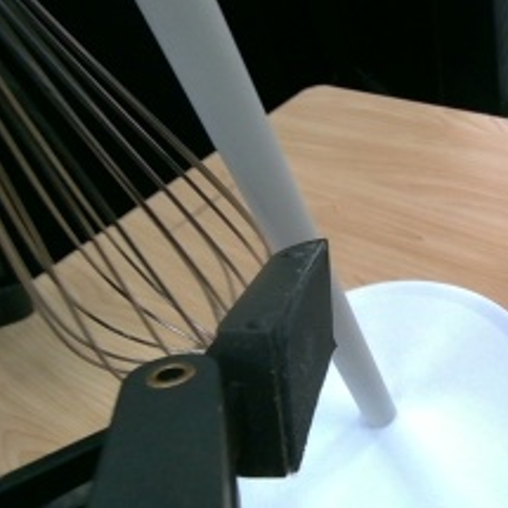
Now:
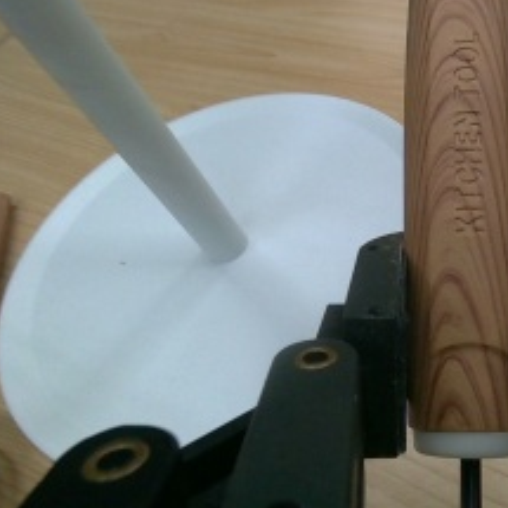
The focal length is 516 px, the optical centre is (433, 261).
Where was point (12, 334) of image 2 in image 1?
hidden
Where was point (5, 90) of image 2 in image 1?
[217, 241]
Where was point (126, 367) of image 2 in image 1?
[300, 507]
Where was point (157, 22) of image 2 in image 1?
[331, 195]
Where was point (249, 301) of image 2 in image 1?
[395, 466]
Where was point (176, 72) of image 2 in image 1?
[344, 243]
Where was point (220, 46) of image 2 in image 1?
[380, 224]
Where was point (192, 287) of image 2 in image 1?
[352, 445]
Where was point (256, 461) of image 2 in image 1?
on the gripper
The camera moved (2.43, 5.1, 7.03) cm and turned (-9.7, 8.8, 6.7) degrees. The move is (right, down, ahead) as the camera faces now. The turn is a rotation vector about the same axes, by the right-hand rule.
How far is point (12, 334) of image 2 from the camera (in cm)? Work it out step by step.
Same point in image 1: hidden, so can't triangulate
Depth ≈ 22.0 cm
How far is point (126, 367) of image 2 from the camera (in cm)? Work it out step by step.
Same point in image 1: (300, 507)
Lens distortion: small
Corrected for the turn = (300, 507) rotated by (9.7, -8.8, -6.7) degrees = (248, 433)
Disparity in x = 248 - 126 = 122 px
Pixels from centre = 248 - 433 = -185 px
Depth = (focal length · move right - pixels from centre · move ahead) / disparity = (516 · 2.43 - (-185) · 7.03) / 122 = (1253.88 - (-1300.55)) / 122 = 2554.43 / 122 = 20.9 cm
